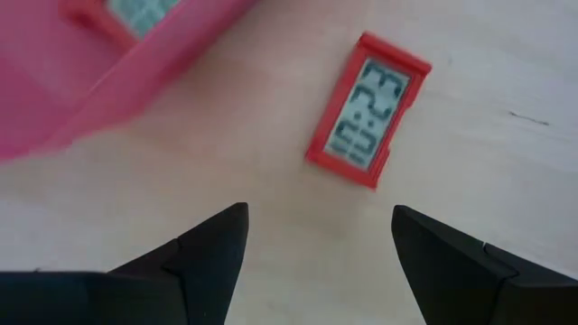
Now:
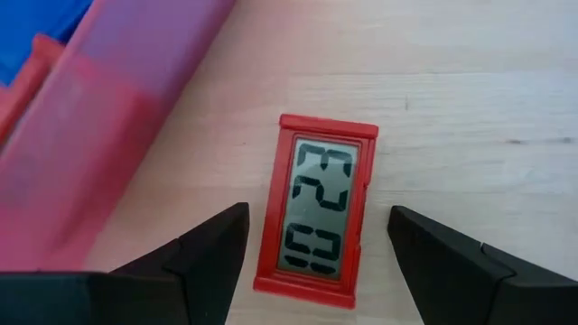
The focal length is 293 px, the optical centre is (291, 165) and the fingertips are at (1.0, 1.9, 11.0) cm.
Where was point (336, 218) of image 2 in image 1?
[377, 126]
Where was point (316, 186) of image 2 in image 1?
[370, 97]
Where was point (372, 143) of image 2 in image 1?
[422, 78]
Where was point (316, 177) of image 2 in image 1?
[372, 90]
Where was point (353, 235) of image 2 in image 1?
[388, 138]
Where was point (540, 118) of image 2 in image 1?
[530, 102]
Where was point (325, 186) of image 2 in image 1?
[377, 99]
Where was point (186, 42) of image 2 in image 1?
out of view
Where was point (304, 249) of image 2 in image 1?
[348, 141]
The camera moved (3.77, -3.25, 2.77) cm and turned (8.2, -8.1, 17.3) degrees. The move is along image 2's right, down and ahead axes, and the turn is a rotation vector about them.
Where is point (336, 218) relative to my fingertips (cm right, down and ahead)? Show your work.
Match in image 1: (377, 126)
Lens distortion: small
Corrected for the turn = (377, 126) rotated by (-8.2, 8.1, -17.3) degrees = (412, 136)
Disparity in y = 136 - 218 = -82 px
Pixels from centre = 136 - 165 = -29 px
Depth = (focal length * move down - pixels from centre * move ahead) / disparity = (293 * (-3.25) - (-29) * 2.77) / (-82) = (-952.25 - (-80.33)) / (-82) = -871.92 / (-82) = 10.6 cm
Right of the camera = (x - centre x) * depth / focal length = (336 - 291) * 10.6 / 293 = 1.6 cm
Down from the camera = (y - centre y) * depth / focal length = (218 - 165) * 10.6 / 293 = 1.9 cm
From the fingertips = (right, down, depth) - fingertips = (1.6, 1.9, 10.6) - (1.0, 1.9, 11.0) = (0.6, 0.0, -0.4) cm
Would the fingertips close on that exact spot? yes
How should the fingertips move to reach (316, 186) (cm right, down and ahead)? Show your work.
Match in image 1: (370, 97)
Lens distortion: small
Corrected for the turn = (370, 97) rotated by (-8.2, 8.1, -17.3) degrees = (394, 111)
Disparity in x = 394 - 316 = 78 px
Pixels from centre = 394 - 291 = 103 px
Depth = (focal length * move right - pixels from centre * move ahead) / disparity = (293 * 3.77 - 103 * 2.77) / 78 = (1104.61 - 285.31) / 78 = 819.3 / 78 = 10.5 cm
Right of the camera = (x - centre x) * depth / focal length = (316 - 291) * 10.5 / 293 = 0.9 cm
Down from the camera = (y - centre y) * depth / focal length = (186 - 165) * 10.5 / 293 = 0.8 cm
From the fingertips = (right, down, depth) - fingertips = (0.9, 0.8, 10.5) - (1.0, 1.9, 11.0) = (-0.1, -1.1, -0.5) cm
Would the fingertips close on that exact spot? maybe
